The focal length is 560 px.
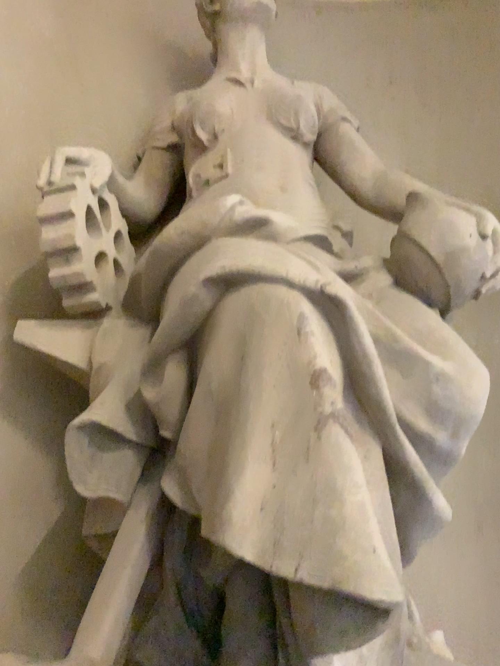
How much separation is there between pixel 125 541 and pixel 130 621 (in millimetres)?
249

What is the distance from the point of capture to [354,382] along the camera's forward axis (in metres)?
1.22

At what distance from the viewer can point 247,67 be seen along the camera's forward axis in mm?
2439

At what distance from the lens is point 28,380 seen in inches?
82.4

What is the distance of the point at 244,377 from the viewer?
111 cm

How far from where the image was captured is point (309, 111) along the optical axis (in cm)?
232

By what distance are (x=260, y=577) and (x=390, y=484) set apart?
1.24ft

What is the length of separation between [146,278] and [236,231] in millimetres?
312

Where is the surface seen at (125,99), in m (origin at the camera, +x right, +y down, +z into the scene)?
(-0.62, -1.15, 2.76)

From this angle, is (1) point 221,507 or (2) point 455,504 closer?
(1) point 221,507

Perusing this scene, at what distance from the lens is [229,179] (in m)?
2.10

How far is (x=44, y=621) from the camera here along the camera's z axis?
6.23 feet

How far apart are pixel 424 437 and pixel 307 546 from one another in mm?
626

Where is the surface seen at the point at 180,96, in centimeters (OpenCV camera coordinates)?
(-31, -103, 243)

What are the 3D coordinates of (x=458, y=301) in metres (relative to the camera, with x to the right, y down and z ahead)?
(0.63, -0.09, 1.70)

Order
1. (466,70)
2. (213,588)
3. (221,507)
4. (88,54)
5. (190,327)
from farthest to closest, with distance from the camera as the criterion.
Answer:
1. (466,70)
2. (88,54)
3. (213,588)
4. (190,327)
5. (221,507)

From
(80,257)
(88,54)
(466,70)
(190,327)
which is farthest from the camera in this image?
(466,70)

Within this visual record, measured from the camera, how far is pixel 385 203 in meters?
2.15

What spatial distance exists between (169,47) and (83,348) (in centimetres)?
203

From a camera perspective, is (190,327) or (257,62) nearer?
(190,327)

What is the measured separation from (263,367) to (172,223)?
0.65 m

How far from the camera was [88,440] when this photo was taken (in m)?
1.47
